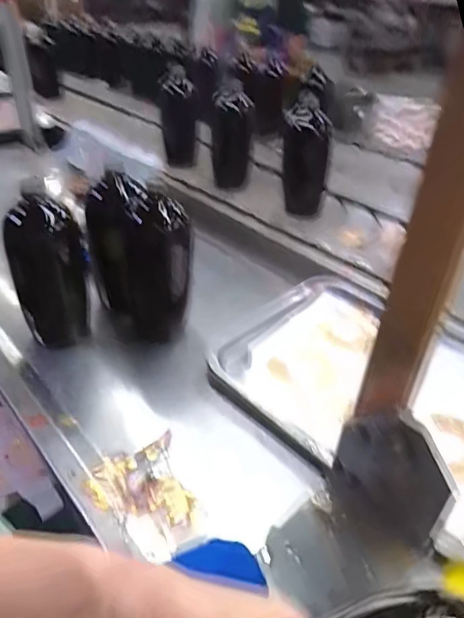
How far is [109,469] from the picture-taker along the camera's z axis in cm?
46.1

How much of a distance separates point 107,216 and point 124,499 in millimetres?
338

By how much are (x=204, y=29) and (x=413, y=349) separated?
6.025 ft

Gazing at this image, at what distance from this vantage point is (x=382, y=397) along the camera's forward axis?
0.375m

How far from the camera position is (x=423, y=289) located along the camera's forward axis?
0.319 meters

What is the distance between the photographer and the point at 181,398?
0.622 m

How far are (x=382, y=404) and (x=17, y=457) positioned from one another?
25.75 inches

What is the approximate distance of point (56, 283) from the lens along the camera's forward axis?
2.529ft

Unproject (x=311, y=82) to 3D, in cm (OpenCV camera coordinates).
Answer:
(20.2, -57.6, 123.0)

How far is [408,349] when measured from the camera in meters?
0.346

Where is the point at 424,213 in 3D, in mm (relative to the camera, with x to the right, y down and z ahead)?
(117, -58, 294)

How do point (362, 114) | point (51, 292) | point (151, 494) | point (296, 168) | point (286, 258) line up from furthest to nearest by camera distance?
point (362, 114), point (286, 258), point (296, 168), point (51, 292), point (151, 494)

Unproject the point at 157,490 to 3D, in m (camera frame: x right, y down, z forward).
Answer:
(-0.069, 0.167, 0.444)

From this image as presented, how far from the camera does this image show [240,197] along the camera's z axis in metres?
1.049

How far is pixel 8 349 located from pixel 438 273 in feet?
1.655

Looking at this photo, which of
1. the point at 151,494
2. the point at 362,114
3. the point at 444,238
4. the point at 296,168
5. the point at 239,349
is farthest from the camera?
the point at 362,114

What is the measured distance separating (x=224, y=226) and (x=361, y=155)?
0.480m

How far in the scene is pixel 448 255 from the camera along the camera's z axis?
30.6 cm

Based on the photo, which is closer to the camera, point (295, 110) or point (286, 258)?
point (295, 110)

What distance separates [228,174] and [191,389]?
69.3 cm

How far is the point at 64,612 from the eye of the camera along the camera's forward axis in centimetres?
20.8

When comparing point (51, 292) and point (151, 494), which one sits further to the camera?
point (51, 292)

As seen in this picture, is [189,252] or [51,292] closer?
[189,252]
